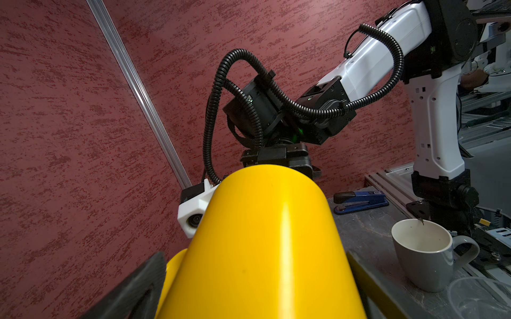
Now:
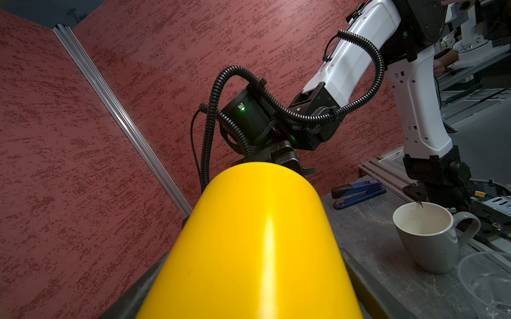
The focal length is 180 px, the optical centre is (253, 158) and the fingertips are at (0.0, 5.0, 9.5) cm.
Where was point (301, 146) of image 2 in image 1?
[309, 139]
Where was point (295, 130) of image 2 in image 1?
[302, 123]
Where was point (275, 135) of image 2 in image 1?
[282, 127]
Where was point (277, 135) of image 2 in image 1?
[284, 127]
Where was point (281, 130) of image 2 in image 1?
[289, 122]
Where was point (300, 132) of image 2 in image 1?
[308, 126]
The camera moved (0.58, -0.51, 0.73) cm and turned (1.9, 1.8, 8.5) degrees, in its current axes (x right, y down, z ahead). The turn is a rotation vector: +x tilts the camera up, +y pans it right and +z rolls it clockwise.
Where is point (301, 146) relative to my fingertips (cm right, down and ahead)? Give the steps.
Same point in image 1: (309, 139)
Lens distortion: small
Without the rotation = (309, 139) rotated by (-1.9, -1.8, -8.5) degrees = (300, 138)
Disparity in y = 138 - 146 = -8 px, too small to triangulate
Estimated depth ≈ 25.6 cm
Right of the camera = (x - centre x) × depth / focal length = (301 - 253) × 25.6 / 180 = 6.8 cm
Down from the camera = (y - centre y) × depth / focal length = (146 - 158) × 25.6 / 180 = -1.7 cm
Offset = (right, down, depth) - fingertips = (6.8, -1.7, 25.6) - (0.0, 5.0, 9.5) = (6.8, -6.7, 16.1) cm
Between the fingers? no
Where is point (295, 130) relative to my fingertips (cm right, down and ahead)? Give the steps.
Same point in image 1: (302, 123)
Lens distortion: small
Without the rotation = (302, 123) rotated by (-1.9, -1.8, -8.5) degrees = (291, 123)
Disparity in y = 123 - 130 = -7 px, too small to triangulate
Estimated depth ≈ 23.9 cm
Right of the camera ≈ 5.5 cm
Down from the camera ≈ -3.5 cm
Offset = (right, down, depth) - fingertips = (5.5, -3.5, 23.9) - (0.0, 5.0, 9.5) = (5.5, -8.5, 14.4) cm
Between the fingers? no
